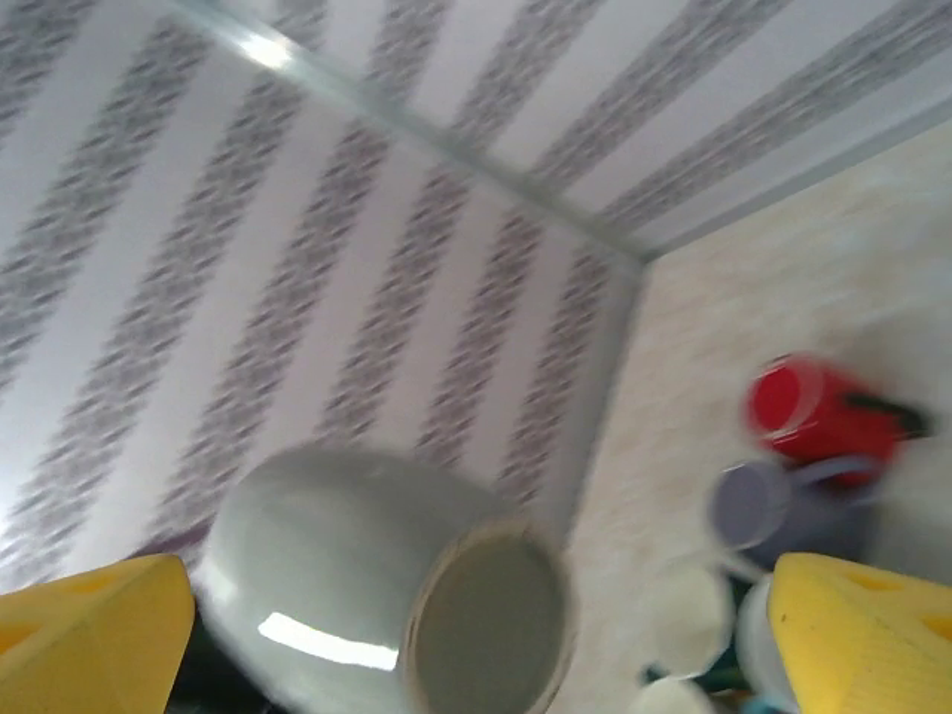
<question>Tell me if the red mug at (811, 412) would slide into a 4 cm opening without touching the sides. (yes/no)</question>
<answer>no</answer>
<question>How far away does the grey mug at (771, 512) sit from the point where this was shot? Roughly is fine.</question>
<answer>42 cm</answer>
